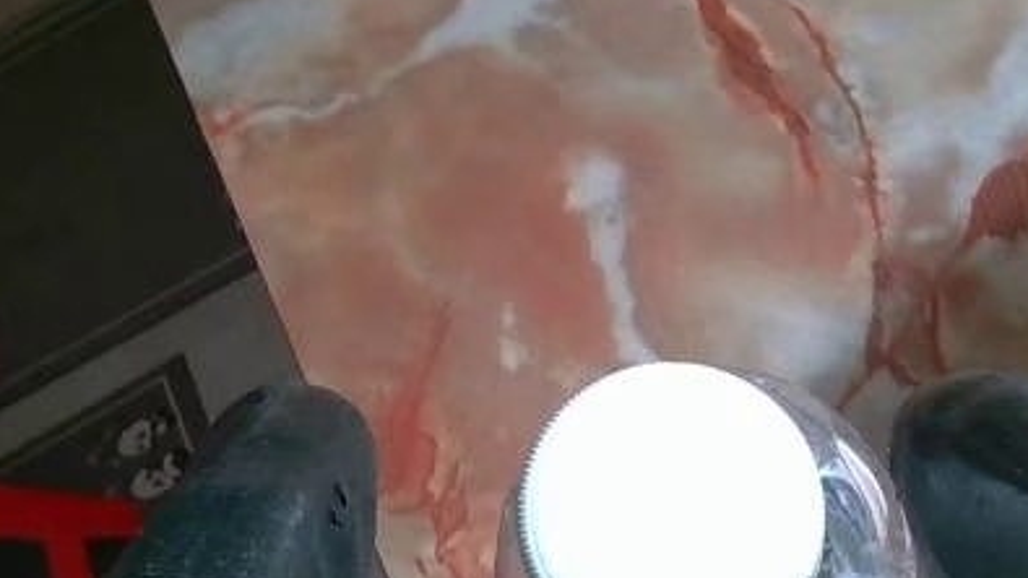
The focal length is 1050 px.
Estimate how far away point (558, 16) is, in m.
0.278
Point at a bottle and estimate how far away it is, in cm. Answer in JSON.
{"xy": [706, 548], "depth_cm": 9.1}
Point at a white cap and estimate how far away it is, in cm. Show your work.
Location: (672, 501)
Endpoints: (519, 518), (823, 518)
Size in the image = 823 - 519 = 304 px
True size ≈ 2.7 cm
Distance = focal length * true size / size in the image = 1050 * 2.7 / 304 = 9.3 cm
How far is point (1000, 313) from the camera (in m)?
0.229
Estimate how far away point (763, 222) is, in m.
0.248
